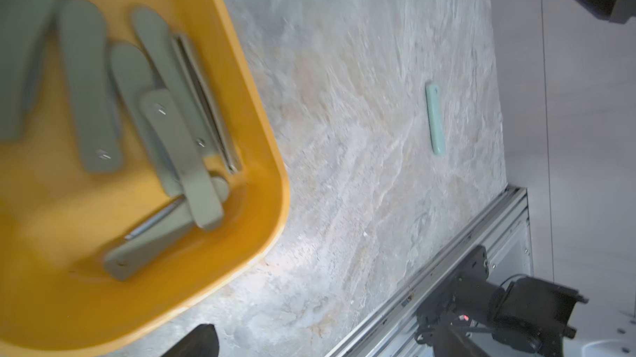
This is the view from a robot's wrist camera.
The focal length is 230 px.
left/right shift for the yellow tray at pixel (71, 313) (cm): left 15.0
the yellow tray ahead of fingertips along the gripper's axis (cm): 3.2
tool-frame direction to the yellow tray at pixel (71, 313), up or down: down
